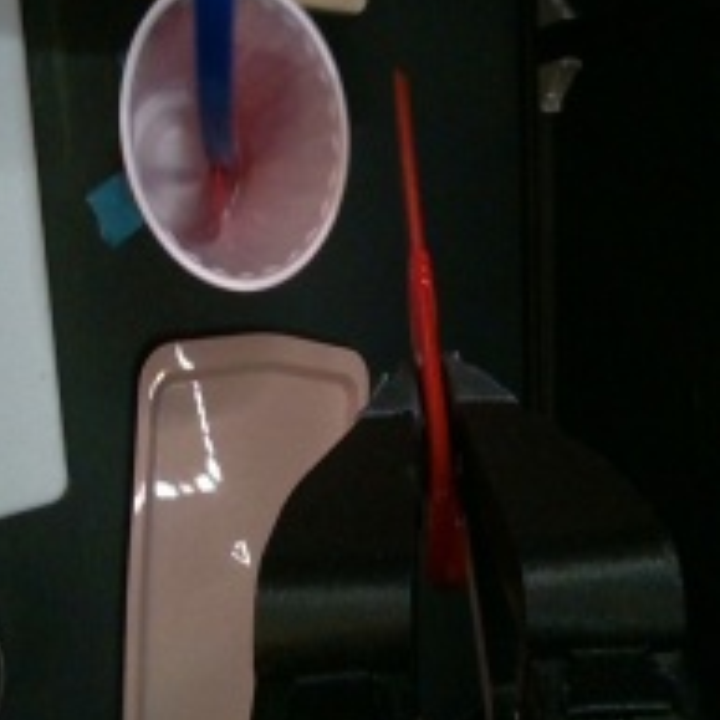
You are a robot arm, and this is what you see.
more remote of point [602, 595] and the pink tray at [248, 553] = the pink tray at [248, 553]
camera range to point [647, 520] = 7.4 centimeters
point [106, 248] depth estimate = 35.1 centimeters
